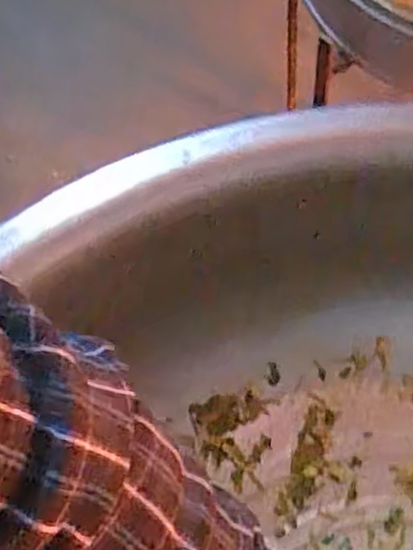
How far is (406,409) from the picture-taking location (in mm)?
528

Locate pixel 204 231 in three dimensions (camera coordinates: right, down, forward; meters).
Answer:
(0.000, -0.030, 0.491)

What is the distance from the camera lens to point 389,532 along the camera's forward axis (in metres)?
0.49

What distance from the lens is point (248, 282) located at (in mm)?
525

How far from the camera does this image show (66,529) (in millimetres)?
251

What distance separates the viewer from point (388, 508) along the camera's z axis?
0.50 meters

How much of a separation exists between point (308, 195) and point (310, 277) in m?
0.08

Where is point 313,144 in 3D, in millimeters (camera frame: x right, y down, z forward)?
(68, -82, 438)

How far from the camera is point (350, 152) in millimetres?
445

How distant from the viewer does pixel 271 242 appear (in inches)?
19.73

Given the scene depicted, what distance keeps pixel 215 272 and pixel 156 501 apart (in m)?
0.25

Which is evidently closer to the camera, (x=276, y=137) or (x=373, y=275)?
(x=276, y=137)

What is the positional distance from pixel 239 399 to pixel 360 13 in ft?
1.93

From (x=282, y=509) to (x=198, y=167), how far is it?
0.26m

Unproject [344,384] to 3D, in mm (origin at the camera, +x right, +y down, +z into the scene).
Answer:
(110, 87, 543)

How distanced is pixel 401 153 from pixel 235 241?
131 mm

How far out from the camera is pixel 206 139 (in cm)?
43.6

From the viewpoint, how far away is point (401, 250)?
497 mm

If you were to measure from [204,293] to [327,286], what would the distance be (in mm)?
93

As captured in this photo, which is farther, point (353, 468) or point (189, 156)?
point (353, 468)

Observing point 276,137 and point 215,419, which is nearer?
point 276,137
